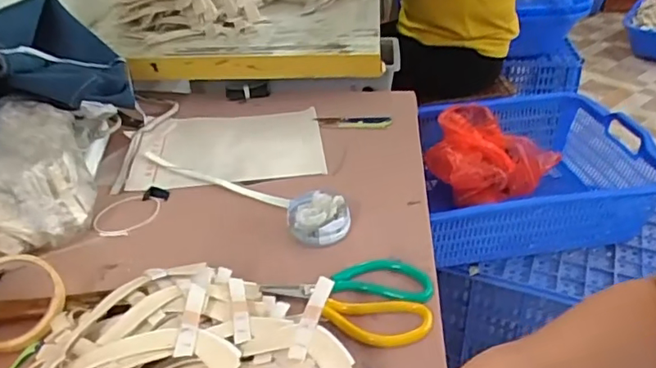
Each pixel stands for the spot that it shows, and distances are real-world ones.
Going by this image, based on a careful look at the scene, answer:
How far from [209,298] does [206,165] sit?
1.069 ft

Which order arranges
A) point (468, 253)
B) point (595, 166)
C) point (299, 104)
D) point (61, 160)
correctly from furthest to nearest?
point (595, 166) > point (468, 253) > point (299, 104) > point (61, 160)

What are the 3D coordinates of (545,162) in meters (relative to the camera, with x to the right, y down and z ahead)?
(0.437, -0.044, 1.109)

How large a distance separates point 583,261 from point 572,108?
369 mm

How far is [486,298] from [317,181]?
1.736 ft

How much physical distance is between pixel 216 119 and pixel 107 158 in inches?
6.98

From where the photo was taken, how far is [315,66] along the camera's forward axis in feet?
2.850

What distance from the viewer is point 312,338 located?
0.415m

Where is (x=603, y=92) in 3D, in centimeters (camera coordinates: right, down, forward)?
(119.8, -40.0, 239.3)

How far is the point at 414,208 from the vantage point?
662 millimetres

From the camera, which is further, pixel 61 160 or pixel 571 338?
pixel 61 160

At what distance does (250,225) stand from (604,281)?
2.361 feet

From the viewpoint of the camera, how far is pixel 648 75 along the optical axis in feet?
8.160

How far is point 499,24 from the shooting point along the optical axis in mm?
1204

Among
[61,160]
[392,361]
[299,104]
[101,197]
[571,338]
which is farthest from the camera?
[299,104]

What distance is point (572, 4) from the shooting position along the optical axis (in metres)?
1.668

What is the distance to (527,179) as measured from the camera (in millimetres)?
1114

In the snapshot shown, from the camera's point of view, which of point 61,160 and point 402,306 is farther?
point 61,160

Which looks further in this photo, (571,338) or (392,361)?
(392,361)

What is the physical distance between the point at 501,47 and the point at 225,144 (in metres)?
0.732

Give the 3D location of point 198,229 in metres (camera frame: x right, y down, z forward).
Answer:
(-0.151, 0.053, 0.642)

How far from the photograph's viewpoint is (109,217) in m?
0.670

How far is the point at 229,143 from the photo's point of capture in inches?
31.63
